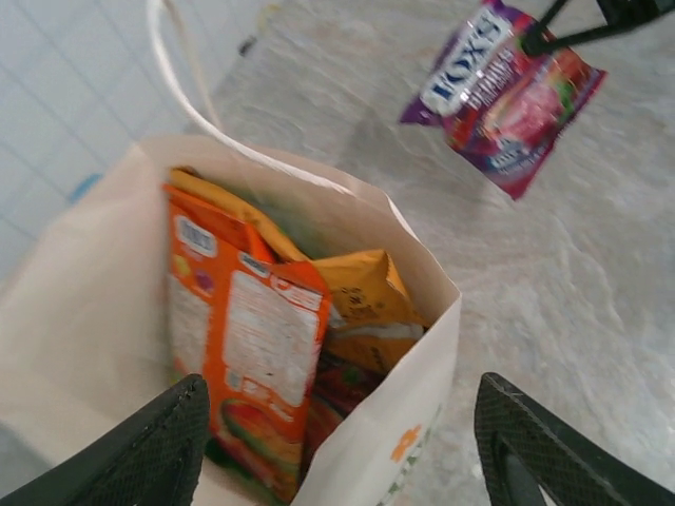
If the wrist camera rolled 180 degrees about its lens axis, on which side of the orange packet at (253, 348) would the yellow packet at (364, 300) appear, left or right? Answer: left
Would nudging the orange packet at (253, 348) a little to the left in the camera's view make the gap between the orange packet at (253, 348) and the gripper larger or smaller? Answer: larger
